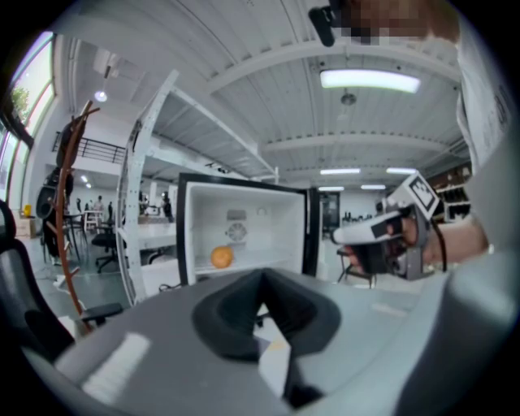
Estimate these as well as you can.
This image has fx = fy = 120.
Any idea how wide the fruit near (221, 257) is? Reply in plain English.
Answer:
Side to side, the width of the fruit near (221, 257) is about 66mm.
Of the two, the fridge near (244, 223) and the fruit near (221, 257), which one is farther back? Reply in plain English.
Answer:
Between the fridge near (244, 223) and the fruit near (221, 257), the more distant from the lens is the fridge.
